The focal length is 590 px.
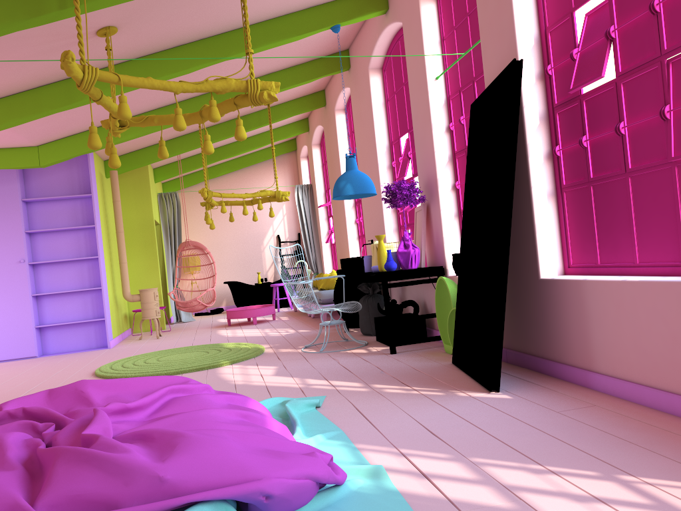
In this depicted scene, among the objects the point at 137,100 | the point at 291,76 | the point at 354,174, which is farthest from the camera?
the point at 291,76

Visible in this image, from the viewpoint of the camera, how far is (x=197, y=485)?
195 centimetres

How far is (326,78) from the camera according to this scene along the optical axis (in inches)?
399

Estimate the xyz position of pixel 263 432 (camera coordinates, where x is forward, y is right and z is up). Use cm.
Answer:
(257, -34, -74)

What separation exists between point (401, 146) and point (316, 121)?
4.70 meters

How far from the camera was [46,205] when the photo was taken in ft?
29.4

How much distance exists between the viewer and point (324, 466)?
233cm

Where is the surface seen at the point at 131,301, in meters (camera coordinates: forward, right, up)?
(9.69, -3.44, -0.64)

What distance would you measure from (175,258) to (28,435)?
1046 cm

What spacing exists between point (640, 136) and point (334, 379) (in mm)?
2886

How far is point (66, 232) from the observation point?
9.01 meters

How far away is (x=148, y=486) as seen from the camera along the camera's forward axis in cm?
189

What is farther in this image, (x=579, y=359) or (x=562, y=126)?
(x=562, y=126)

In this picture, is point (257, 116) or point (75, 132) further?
point (257, 116)

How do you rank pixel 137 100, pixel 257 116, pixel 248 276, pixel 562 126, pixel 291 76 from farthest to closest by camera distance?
pixel 248 276 > pixel 257 116 > pixel 291 76 > pixel 137 100 > pixel 562 126

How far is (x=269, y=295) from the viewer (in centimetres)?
1355

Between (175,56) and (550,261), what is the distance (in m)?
4.53

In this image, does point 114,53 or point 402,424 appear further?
point 114,53

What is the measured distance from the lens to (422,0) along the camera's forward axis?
6.01 metres

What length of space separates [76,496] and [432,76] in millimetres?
5244

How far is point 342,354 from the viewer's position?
6156 millimetres

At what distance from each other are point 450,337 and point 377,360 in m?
0.73

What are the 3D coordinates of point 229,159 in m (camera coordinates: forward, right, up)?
(14.32, -2.71, 2.50)
